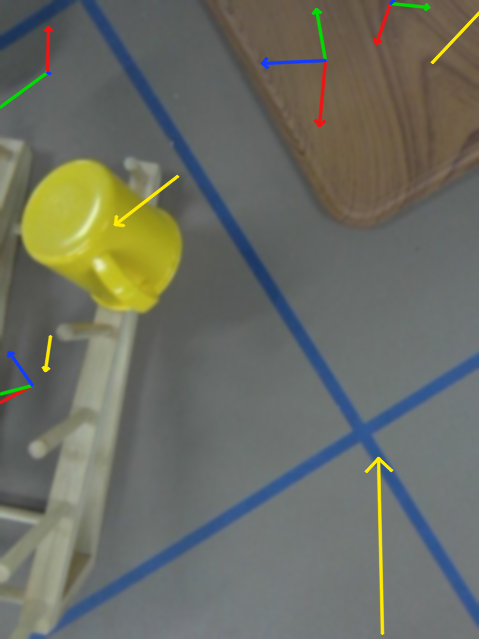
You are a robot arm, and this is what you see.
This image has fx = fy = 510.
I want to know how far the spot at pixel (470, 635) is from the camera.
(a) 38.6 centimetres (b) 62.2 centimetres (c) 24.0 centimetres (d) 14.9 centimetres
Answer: (a) 38.6 centimetres
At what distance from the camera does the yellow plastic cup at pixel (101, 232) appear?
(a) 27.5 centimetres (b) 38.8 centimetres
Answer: (a) 27.5 centimetres
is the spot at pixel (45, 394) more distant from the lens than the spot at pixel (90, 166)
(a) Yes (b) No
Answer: (a) Yes
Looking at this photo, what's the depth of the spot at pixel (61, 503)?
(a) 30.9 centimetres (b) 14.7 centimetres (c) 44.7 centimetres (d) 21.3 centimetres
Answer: (a) 30.9 centimetres
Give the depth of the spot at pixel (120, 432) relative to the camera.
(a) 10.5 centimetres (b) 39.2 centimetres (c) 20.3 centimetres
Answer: (b) 39.2 centimetres
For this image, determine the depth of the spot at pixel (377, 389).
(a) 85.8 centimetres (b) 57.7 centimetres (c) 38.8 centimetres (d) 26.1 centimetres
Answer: (c) 38.8 centimetres
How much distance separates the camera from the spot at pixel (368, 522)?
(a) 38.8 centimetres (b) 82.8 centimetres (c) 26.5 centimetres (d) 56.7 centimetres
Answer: (a) 38.8 centimetres
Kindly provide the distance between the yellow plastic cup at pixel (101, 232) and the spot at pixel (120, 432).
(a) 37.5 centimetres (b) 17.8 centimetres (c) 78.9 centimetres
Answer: (b) 17.8 centimetres
